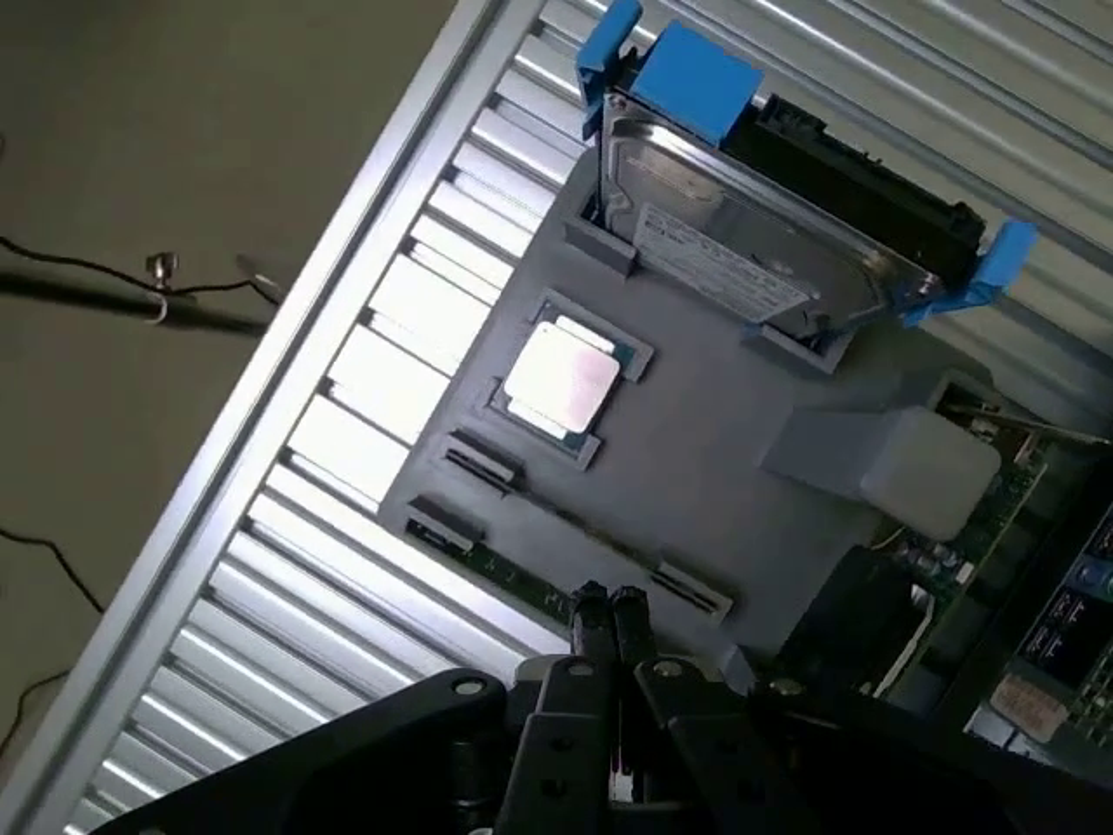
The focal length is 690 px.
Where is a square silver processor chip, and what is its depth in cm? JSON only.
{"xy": [562, 378], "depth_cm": 30.2}
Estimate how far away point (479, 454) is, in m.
0.296
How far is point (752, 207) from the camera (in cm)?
17.5
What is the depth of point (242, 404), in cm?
33.3
